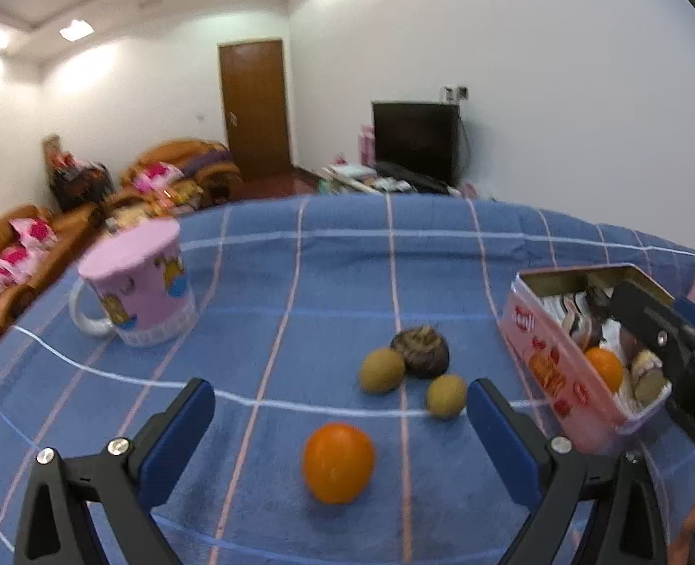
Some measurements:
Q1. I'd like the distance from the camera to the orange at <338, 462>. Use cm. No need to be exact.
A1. 12

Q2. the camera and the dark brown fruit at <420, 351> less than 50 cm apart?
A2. yes

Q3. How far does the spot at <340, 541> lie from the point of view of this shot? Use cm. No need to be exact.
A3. 10

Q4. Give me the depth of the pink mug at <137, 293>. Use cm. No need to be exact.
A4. 19

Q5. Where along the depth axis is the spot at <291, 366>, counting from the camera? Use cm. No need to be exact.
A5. 20

